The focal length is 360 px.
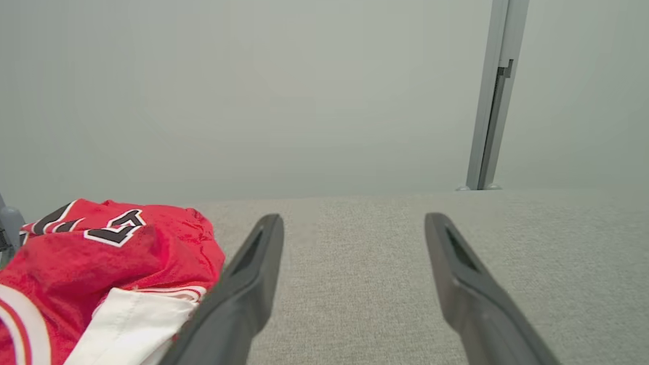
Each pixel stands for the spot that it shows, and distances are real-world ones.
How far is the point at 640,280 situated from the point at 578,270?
0.156 ft

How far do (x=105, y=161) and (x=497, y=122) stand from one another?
0.77 meters

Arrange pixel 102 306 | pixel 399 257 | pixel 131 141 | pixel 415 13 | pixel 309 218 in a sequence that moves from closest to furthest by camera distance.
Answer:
1. pixel 102 306
2. pixel 399 257
3. pixel 309 218
4. pixel 415 13
5. pixel 131 141

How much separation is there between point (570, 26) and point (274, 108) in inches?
22.65

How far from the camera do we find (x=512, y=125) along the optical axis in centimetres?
70.4

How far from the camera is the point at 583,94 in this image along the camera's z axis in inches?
26.42

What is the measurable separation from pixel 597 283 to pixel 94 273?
0.36 meters

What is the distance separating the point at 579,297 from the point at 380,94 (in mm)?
490

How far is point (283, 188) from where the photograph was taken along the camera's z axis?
752 mm

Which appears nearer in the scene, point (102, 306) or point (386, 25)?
point (102, 306)

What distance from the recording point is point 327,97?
670 mm

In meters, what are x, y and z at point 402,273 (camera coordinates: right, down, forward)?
(0.065, 0.077, 0.300)

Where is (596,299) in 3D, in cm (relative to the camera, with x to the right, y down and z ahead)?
(20.6, 9.0, 25.3)

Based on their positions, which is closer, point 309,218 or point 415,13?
point 309,218

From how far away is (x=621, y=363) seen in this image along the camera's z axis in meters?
0.20

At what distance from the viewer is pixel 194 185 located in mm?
748

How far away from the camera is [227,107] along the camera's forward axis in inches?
26.75

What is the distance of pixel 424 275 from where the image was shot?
29.5 cm

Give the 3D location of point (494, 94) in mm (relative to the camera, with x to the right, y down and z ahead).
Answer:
(338, -173, 684)

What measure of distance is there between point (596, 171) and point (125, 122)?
975 mm

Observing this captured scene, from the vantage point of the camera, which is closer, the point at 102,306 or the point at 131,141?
the point at 102,306

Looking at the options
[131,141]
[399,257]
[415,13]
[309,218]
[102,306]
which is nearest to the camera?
[102,306]

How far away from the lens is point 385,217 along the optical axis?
39.4 centimetres
